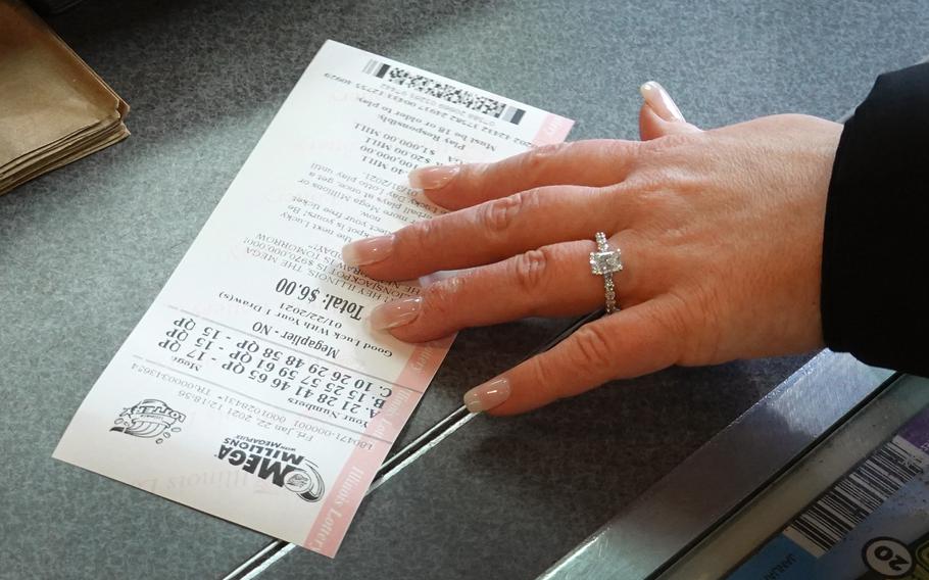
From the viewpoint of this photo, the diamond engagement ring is 370 mm away.
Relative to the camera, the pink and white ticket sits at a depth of 377 mm.
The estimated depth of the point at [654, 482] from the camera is 359 mm.
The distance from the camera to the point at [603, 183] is 390 mm.
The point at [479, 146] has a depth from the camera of 408 mm.
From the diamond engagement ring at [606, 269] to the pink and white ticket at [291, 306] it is 87 mm.
